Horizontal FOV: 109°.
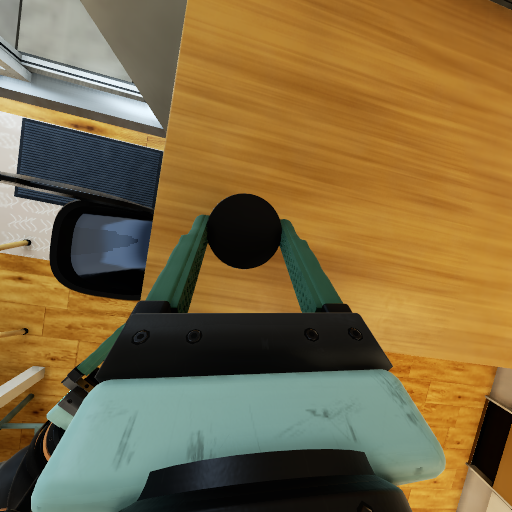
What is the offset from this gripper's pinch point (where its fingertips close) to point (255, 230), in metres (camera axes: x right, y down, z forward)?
(0.010, 0.007, -0.018)

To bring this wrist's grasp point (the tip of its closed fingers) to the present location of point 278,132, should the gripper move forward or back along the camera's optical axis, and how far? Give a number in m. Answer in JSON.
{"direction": "forward", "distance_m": 0.126}

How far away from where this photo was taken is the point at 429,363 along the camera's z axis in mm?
1444

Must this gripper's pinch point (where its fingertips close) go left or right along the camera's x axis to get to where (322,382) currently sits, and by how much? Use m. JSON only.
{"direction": "right", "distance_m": 0.028}

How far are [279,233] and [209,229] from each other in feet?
0.18

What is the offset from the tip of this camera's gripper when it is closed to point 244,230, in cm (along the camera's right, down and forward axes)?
(0.1, 0.7, -1.9)

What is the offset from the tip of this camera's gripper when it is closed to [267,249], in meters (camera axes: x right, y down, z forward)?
(0.020, 0.022, -0.016)

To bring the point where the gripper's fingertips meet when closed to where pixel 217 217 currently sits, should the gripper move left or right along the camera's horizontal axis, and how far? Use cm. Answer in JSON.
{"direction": "left", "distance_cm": 2.0}

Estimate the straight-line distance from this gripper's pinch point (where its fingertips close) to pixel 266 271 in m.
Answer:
0.15

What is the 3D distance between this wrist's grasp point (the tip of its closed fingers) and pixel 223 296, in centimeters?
17.4

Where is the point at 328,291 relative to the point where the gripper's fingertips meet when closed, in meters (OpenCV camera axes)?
(0.047, 0.045, -0.075)

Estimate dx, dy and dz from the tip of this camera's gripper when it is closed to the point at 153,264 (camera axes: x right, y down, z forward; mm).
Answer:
(-152, 41, 122)

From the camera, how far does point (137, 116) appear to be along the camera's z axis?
1072 mm

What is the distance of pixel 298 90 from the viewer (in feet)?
0.95

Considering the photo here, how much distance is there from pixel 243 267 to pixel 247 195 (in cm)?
5.8

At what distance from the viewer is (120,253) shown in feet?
2.52

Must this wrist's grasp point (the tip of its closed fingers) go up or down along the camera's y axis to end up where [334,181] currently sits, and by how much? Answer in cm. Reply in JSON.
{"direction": "up", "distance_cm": 9.9}

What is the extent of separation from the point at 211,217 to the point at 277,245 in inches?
2.26

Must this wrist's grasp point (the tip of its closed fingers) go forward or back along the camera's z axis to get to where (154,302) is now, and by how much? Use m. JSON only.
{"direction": "back", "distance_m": 0.093}

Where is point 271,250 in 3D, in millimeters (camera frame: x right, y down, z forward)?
(13, -5, 150)
